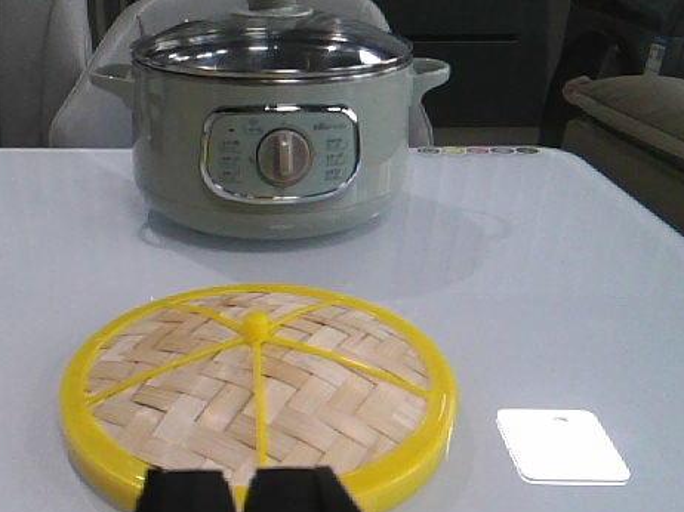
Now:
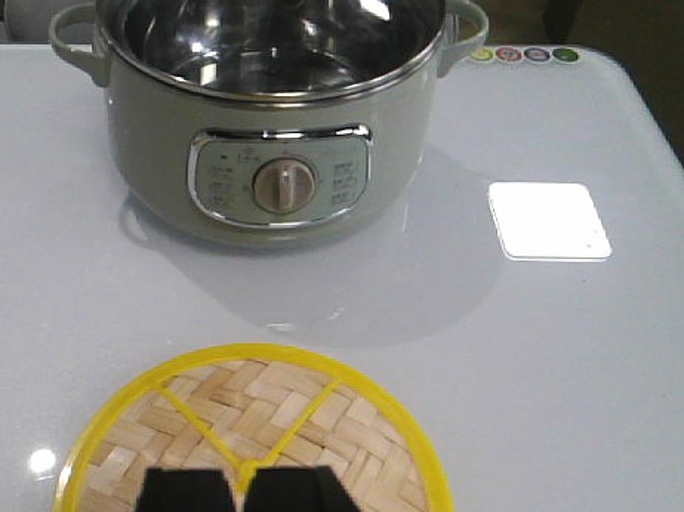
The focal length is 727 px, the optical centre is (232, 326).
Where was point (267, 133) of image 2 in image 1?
[268, 107]
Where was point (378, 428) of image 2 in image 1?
[378, 325]
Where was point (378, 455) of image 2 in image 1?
[378, 337]
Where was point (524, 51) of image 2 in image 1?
[491, 149]
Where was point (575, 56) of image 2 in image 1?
[535, 151]
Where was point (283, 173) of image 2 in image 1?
[282, 143]
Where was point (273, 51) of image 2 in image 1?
hidden
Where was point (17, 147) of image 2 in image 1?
[51, 197]
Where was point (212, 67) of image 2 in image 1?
hidden
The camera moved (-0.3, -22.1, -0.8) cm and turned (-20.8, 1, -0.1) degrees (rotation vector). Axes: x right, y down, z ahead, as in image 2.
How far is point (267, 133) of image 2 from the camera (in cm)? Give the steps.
In image 1: (268, 107)
Lens distortion: small
With the camera's turn undone = (268, 107) rotated by (20.8, -1, 0.1) degrees = (262, -233)
Shift in y = -233 - 133 = -366 px
Pixels from centre = -233 - 326 = -559 px
Depth = (focal length * move down - pixels from centre * move ahead) / shift = (727 * (-22.1) - (-559) * (-0.8)) / (-366) = (-16066.7 - 447.2) / (-366) = -16513.9 / (-366) = 45.1 cm
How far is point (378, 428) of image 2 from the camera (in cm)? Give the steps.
In image 1: (378, 325)
Lens distortion: small
With the camera's turn undone = (378, 325) rotated by (20.8, -1, 0.1) degrees = (375, 49)
Shift in y = 49 - 428 = -379 px
Pixels from centre = 49 - 326 = -277 px
Depth = (focal length * move down - pixels from centre * move ahead) / shift = (727 * (-22.1) - (-277) * (-0.8)) / (-379) = (-16066.7 - 221.6) / (-379) = -16288.3 / (-379) = 43.0 cm
